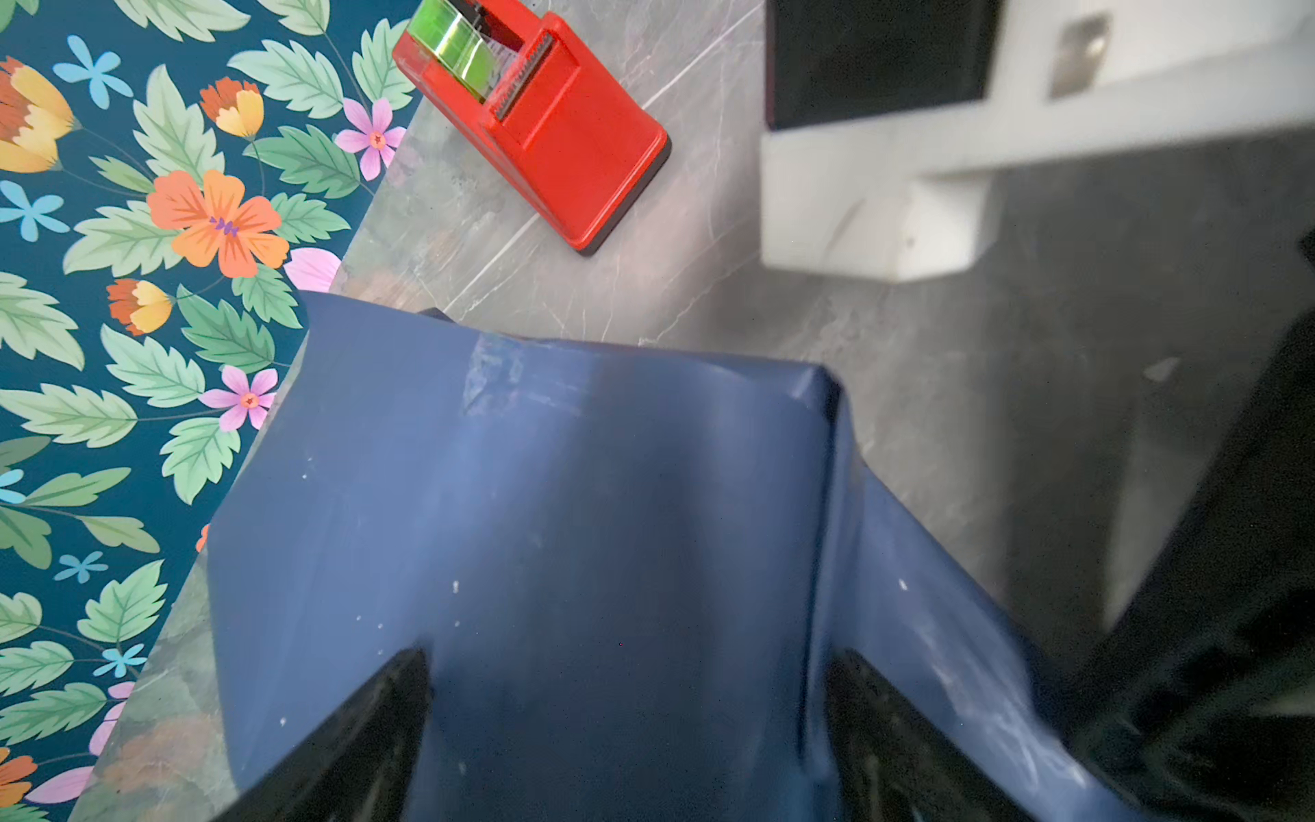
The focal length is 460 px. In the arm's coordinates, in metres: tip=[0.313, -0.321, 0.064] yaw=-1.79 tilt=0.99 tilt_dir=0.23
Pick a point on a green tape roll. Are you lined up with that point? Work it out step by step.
Green tape roll: at (440, 29)
Spot straight below the gripper: (731, 661)
Error right in the picture ≈ -0.081 m
Error up in the picture ≈ 0.241 m
Picture right, in the arm's axes = (cos(yaw), sin(yaw)) = (cos(-1.79), sin(-1.79)) = (-0.217, -0.976)
Picture up, in the arm's axes = (-sin(yaw), cos(yaw)) = (0.976, -0.217)
Move = error right · picture right + error up · picture up = -0.081 · (-0.217, -0.976) + 0.241 · (0.976, -0.217) = (0.253, 0.027) m
Goal = tip + move = (0.313, -0.321) + (0.253, 0.027) = (0.566, -0.294) m
Distance to move = √(0.253² + 0.027²) = 0.254 m
Lined up (within 0.02 m)? 0.254 ≥ 0.02, so no
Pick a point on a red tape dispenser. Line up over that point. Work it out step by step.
Red tape dispenser: at (605, 155)
Spot straight below the gripper: (731, 661)
Error right in the picture ≈ -0.025 m
Error up in the picture ≈ 0.178 m
Picture right, in the arm's axes = (cos(yaw), sin(yaw)) = (cos(-1.79), sin(-1.79)) = (-0.217, -0.976)
Picture up, in the arm's axes = (-sin(yaw), cos(yaw)) = (0.976, -0.217)
Move = error right · picture right + error up · picture up = -0.025 · (-0.217, -0.976) + 0.178 · (0.976, -0.217) = (0.179, -0.014) m
Goal = tip + move = (0.313, -0.321) + (0.179, -0.014) = (0.492, -0.335) m
Distance to move = √(0.179² + (-0.014)²) = 0.180 m
Lined up before moving (within 0.02 m)? 0.180 ≥ 0.02, so no
